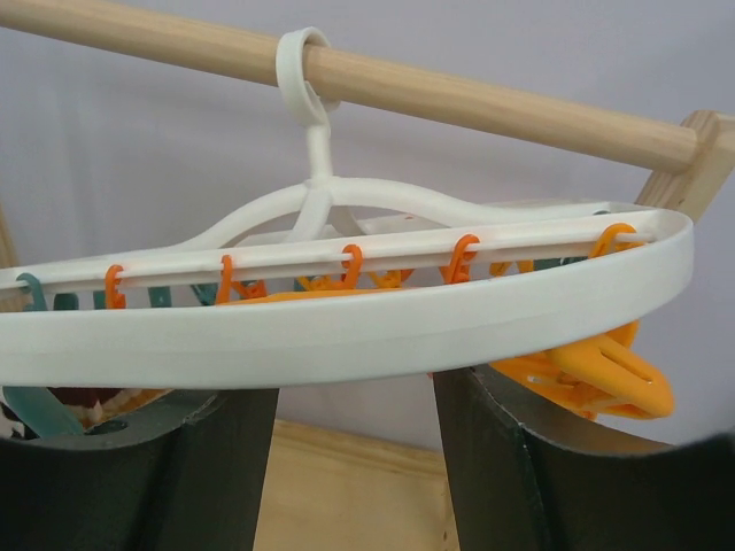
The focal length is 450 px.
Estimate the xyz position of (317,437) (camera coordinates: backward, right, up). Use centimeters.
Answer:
(-66.4, -7.4, -23.5)

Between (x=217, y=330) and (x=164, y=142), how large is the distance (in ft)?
1.440

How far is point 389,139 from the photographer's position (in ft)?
1.438

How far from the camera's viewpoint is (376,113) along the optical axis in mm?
426

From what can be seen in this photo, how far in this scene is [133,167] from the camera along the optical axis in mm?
486

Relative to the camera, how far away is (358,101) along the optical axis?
10.65 inches

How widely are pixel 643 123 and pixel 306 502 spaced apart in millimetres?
588

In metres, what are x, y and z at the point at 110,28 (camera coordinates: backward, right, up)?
(-0.262, -0.151, 0.148)

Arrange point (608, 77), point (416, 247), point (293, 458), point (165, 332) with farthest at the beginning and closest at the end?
point (293, 458), point (608, 77), point (416, 247), point (165, 332)

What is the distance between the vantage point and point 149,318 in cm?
9.8

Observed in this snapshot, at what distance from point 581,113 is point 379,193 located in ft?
0.421

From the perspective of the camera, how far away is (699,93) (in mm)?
383

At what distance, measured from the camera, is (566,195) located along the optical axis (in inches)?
17.62

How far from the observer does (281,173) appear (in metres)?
0.470

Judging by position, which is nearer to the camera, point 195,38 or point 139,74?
point 195,38

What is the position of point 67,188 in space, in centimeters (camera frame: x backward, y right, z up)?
(-51.2, -34.5, 10.4)

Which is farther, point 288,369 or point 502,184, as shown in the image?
point 502,184

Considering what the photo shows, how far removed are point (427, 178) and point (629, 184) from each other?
0.642ft

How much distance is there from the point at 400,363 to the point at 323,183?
0.187 meters

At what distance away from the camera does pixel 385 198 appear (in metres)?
0.256

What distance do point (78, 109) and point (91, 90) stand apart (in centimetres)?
2.9

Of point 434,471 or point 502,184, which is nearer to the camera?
point 502,184

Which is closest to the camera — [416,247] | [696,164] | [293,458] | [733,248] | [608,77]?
[416,247]
